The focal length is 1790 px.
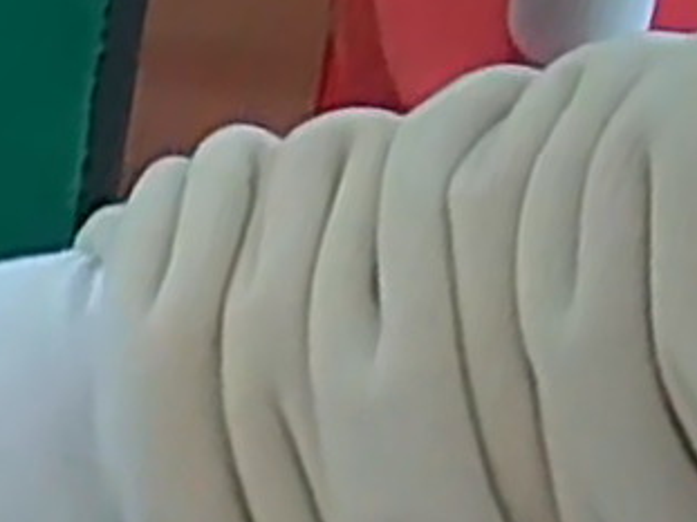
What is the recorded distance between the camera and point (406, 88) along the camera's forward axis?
103.0cm

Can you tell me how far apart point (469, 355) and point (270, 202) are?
0.066 metres

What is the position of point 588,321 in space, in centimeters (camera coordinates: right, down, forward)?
(4.2, 1.1, 31.3)

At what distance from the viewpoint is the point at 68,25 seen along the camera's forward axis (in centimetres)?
52.8

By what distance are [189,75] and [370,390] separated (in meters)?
1.127

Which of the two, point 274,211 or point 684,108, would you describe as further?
point 274,211

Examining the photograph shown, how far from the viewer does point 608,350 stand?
0.311 m

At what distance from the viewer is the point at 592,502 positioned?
32.7 cm

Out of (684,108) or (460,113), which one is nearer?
(684,108)

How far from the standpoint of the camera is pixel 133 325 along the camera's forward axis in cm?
36.8

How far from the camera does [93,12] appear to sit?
1.746 feet

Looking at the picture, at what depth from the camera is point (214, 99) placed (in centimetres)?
144.8

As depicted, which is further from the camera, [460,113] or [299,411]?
[460,113]

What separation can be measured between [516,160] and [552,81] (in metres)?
0.022

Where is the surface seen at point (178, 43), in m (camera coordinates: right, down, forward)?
(-0.138, -0.176, 1.448)

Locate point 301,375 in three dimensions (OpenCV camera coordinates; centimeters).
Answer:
(-0.9, 2.1, 34.1)

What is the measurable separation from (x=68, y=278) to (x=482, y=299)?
4.45 inches

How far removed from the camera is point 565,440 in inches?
12.71

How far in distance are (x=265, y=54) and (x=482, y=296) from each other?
113.5 centimetres

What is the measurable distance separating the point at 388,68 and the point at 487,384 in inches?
27.87

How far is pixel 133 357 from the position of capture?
1.191 ft
